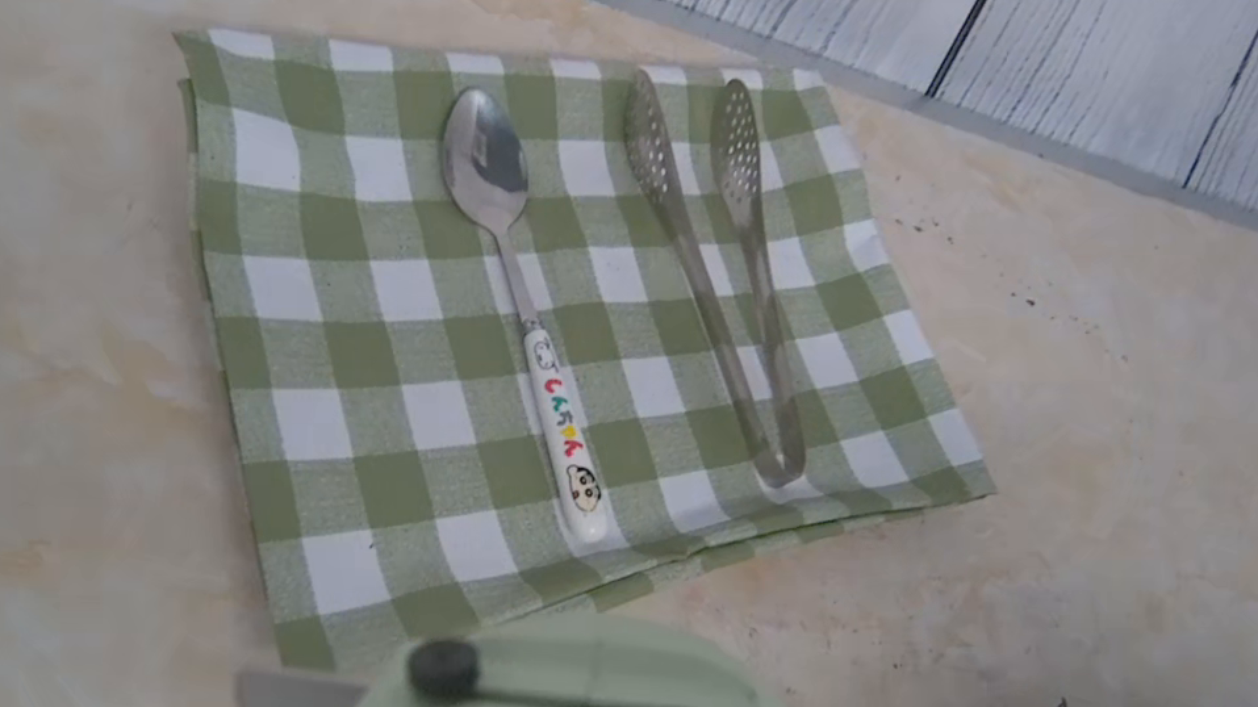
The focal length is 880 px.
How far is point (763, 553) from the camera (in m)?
0.339
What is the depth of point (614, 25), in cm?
44.5
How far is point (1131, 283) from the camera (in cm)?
53.8
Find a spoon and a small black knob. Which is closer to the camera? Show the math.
Spoon: at (484, 149), depth ≈ 35.8 cm
Small black knob: at (448, 657), depth ≈ 7.7 cm
Depths: 7.7 < 35.8
Closer to the camera: small black knob
